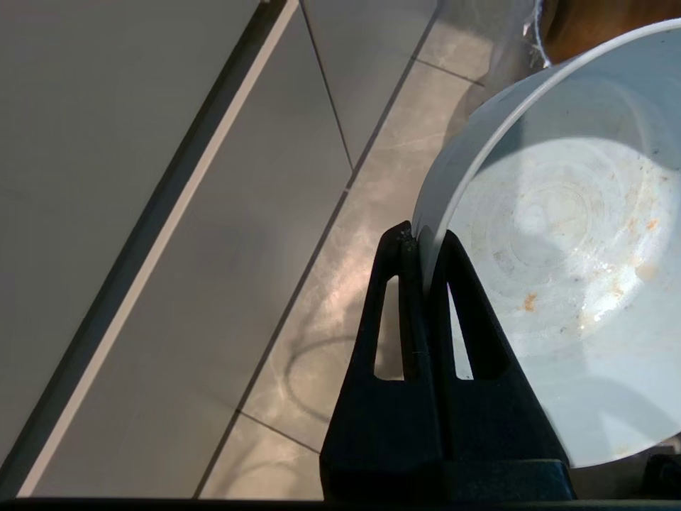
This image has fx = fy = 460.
- point (599, 261) to point (29, 92) straight line (inches): 8.6
- est. distance point (69, 433) to point (453, 90) (inches): 25.7
- point (29, 92) depth value (inches): 6.6
- point (599, 261) depth (inches): 7.0
- extra depth of point (453, 90) over point (69, 433) (inches): 17.0
